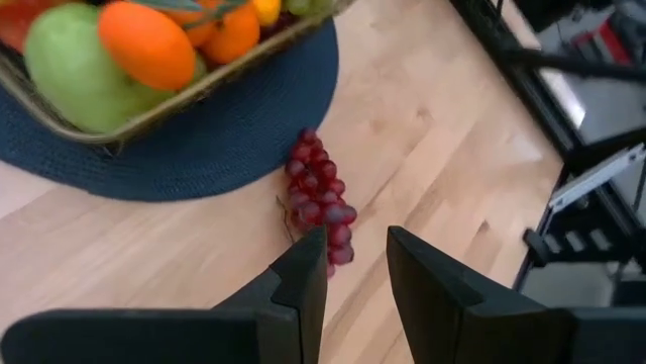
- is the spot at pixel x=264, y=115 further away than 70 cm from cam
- No.
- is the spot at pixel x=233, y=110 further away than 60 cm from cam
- No.
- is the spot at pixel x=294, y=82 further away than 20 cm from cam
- Yes.
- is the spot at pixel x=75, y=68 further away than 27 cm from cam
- No.
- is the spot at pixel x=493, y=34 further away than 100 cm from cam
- No.
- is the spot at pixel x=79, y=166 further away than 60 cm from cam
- No.
